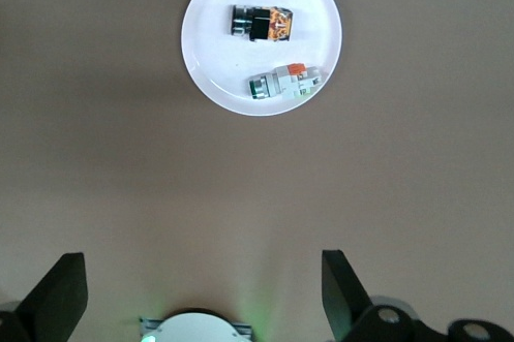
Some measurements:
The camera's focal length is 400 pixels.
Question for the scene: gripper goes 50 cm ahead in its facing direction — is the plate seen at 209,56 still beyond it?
No.
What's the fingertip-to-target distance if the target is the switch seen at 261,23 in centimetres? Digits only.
32.3
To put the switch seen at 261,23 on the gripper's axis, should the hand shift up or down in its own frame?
up
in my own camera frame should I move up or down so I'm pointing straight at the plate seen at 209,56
up
